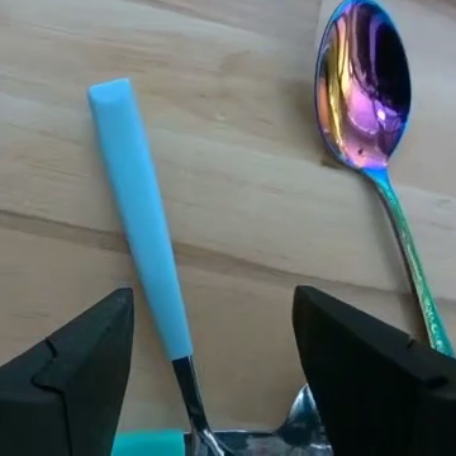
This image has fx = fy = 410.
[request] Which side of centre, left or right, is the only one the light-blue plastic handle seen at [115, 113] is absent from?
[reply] Right.
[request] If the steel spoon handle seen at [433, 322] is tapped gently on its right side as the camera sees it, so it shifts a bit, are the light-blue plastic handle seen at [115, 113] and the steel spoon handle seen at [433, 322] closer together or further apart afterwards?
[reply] Closer together.
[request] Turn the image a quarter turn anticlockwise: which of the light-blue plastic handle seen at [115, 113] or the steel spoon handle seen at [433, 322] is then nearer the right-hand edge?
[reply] The steel spoon handle.
